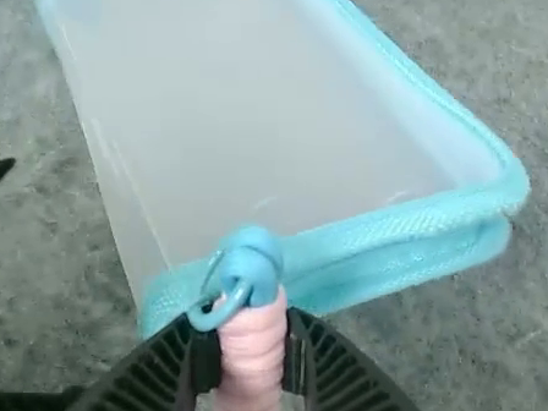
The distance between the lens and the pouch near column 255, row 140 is 25.4 centimeters.
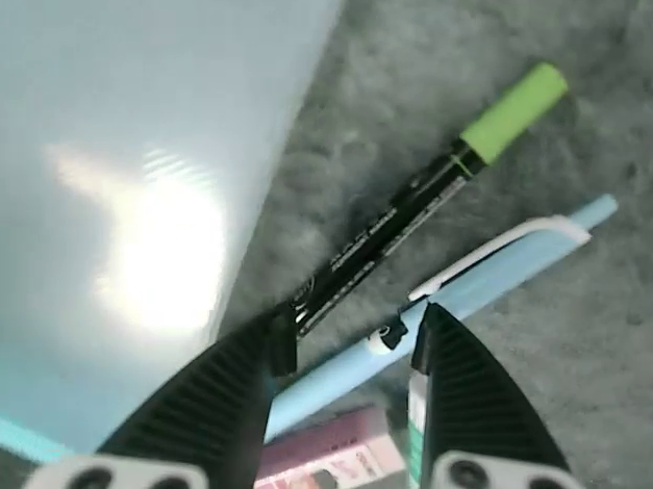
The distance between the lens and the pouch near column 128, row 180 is 13.4 centimeters.
